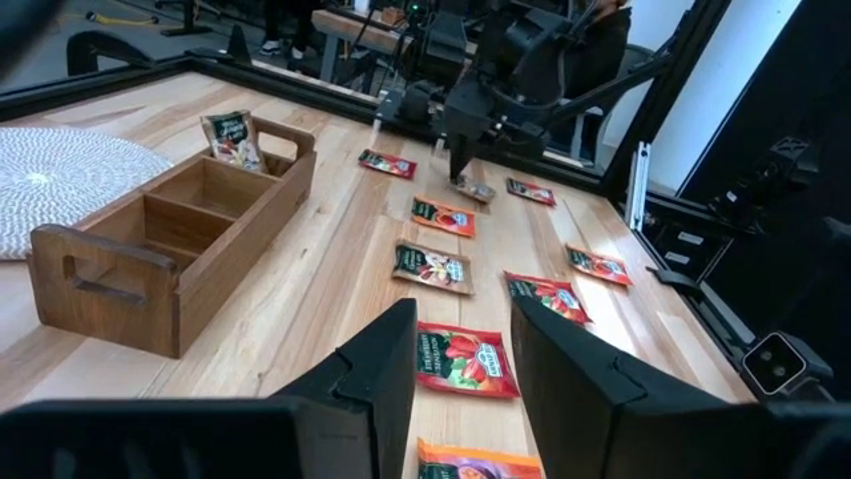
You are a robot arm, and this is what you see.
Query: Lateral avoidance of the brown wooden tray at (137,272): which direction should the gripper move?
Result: right
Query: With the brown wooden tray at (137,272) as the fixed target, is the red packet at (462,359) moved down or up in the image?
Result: up
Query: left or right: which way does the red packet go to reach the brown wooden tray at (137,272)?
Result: left
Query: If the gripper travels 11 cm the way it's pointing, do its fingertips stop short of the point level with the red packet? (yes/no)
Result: Yes
